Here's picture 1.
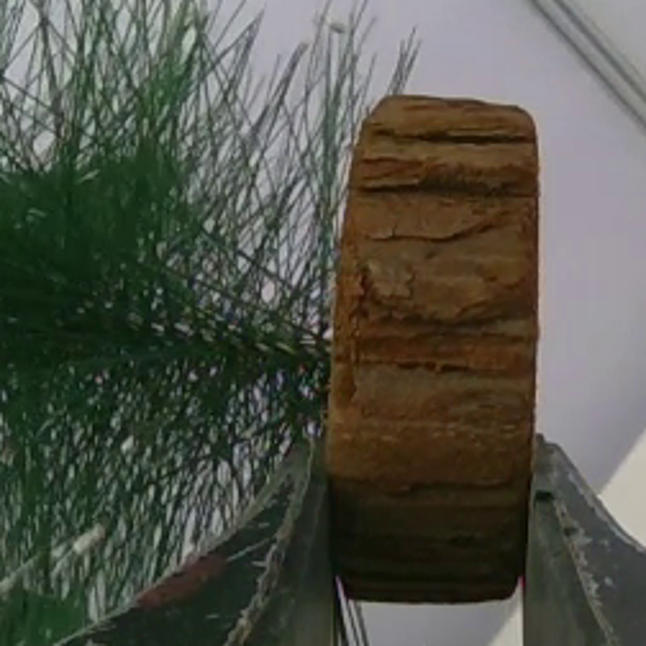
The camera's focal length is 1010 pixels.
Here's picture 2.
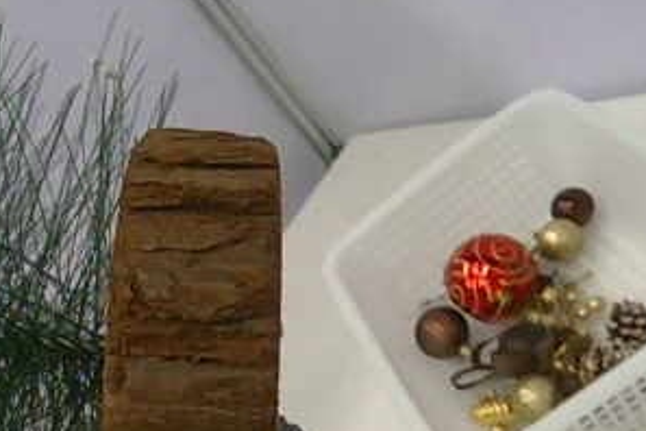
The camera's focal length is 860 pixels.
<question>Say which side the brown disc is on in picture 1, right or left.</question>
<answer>right</answer>
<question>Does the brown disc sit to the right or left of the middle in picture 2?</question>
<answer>left</answer>
